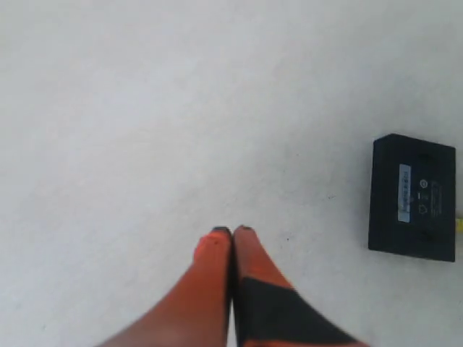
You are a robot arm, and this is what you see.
How far past the fingertips, in the pointing direction, is the box at (413,196), in centimetres?
=> Something like 11.8 cm.
Is the box at (413,196) on the left or right of the gripper as seen in the photo?
=> Easy: right.
